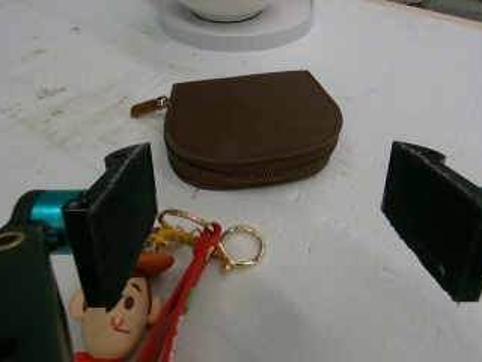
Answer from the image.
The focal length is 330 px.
The width of the brown pouch is 10 cm.
The depth of the brown pouch is 19 cm.
